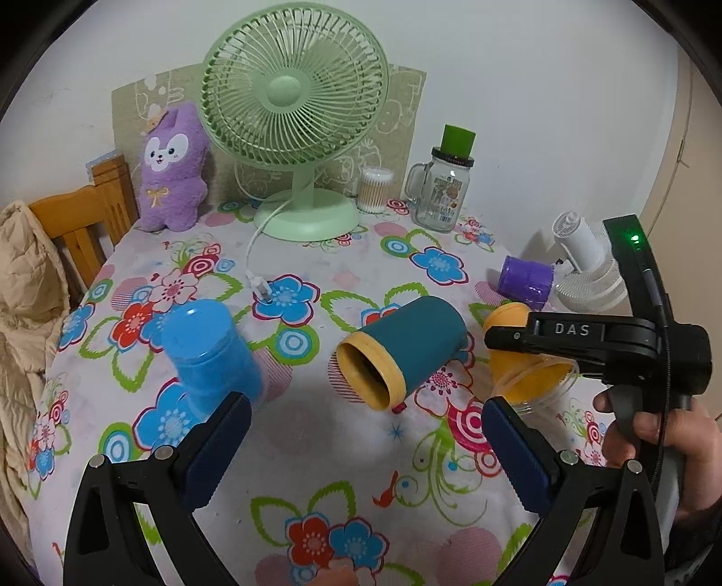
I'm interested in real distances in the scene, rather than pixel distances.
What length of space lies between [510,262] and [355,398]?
27.1 centimetres

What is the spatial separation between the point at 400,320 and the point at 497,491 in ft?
0.560

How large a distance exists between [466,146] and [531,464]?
45.0cm

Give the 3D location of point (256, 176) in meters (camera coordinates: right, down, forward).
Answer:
(-0.203, -0.262, 0.453)

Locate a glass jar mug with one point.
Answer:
[445, 189]

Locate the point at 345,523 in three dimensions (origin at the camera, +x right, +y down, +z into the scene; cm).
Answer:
(-1.3, 14.6, 15.4)

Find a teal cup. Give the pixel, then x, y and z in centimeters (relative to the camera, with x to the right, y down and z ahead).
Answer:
(402, 352), at (2.8, 2.7, 20.0)

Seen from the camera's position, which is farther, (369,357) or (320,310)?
(320,310)

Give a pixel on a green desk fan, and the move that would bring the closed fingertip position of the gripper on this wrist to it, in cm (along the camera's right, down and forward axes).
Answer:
[293,113], offset (-7.2, -24.3, 9.4)

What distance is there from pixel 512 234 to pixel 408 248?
468 millimetres

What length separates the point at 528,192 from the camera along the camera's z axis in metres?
0.589

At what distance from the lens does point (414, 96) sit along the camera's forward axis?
395 millimetres

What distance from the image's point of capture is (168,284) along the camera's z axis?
0.290m

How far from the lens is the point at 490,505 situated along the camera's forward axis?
0.551 ft

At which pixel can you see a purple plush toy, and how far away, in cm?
(174,171), 31.7 cm

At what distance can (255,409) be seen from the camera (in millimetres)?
206

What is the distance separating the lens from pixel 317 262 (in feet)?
1.162

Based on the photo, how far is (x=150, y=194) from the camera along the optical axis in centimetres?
31.9

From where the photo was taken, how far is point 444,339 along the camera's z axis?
22.8 centimetres

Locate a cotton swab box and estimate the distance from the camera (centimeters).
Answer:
(375, 189), 45.1 centimeters

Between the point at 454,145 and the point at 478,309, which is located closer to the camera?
the point at 478,309

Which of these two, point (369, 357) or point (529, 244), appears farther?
point (529, 244)

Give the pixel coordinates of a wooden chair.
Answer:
[81,226]
